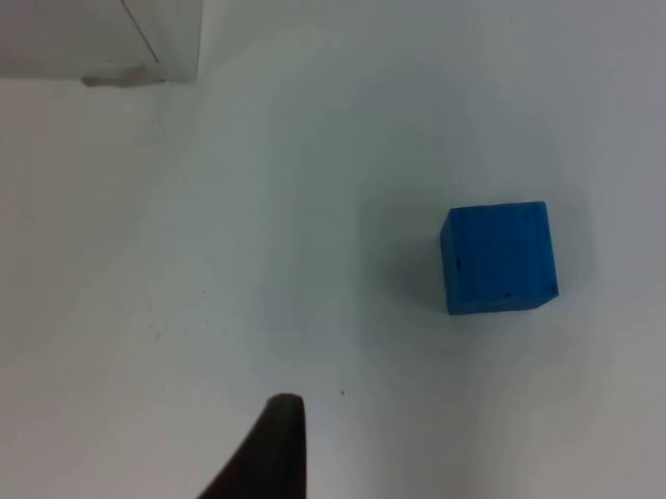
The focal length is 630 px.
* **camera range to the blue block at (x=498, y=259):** 32 cm
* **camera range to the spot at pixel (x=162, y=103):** 40 cm
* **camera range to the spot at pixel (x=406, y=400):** 36 cm
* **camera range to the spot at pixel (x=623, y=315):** 36 cm
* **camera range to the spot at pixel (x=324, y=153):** 39 cm
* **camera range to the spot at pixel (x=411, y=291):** 37 cm
